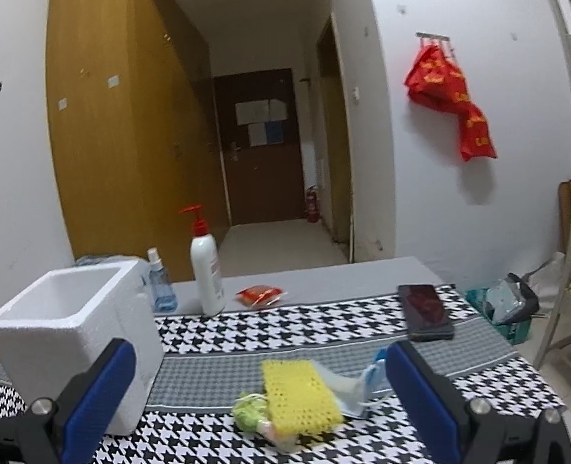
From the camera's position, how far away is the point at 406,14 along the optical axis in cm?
116.3

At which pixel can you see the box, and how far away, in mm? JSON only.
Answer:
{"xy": [76, 328], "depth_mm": 218}

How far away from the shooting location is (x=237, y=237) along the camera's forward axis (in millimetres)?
3618

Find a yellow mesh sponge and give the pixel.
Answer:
[299, 395]

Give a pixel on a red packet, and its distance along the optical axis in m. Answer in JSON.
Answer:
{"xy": [259, 296], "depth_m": 0.549}

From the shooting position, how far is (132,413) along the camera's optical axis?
0.898 ft

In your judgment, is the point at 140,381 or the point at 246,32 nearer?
the point at 140,381

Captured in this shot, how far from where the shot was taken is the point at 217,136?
3.81 metres

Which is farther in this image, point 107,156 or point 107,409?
point 107,156

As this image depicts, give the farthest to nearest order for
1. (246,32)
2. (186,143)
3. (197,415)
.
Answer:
1. (246,32)
2. (186,143)
3. (197,415)

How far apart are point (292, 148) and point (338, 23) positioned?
2.20 meters

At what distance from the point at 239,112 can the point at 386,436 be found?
4.00 m

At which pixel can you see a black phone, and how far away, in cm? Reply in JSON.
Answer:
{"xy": [426, 311], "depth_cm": 45.9}

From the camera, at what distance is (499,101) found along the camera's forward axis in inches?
50.70

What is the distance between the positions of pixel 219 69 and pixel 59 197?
116.17 inches

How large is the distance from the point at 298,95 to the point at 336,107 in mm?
1228

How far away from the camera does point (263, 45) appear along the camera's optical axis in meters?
3.52

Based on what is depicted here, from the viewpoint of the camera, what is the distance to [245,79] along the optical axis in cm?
364.8

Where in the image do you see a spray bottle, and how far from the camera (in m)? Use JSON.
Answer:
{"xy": [159, 289], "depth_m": 0.551}

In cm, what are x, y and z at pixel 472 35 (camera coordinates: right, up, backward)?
(106.1, 110.6, -118.2)

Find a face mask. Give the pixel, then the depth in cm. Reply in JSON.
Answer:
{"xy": [359, 388], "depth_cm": 28.1}

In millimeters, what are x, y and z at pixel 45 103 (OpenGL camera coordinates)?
(-1387, 805, -1264)

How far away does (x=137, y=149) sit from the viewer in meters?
1.42
